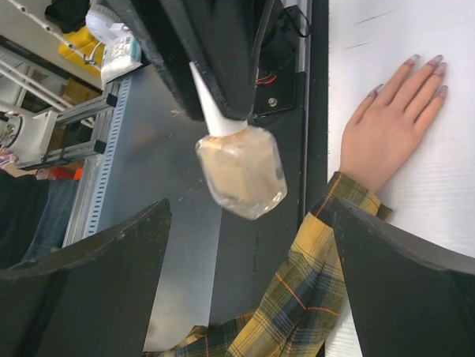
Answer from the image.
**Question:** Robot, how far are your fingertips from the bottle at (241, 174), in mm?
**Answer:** 31 mm

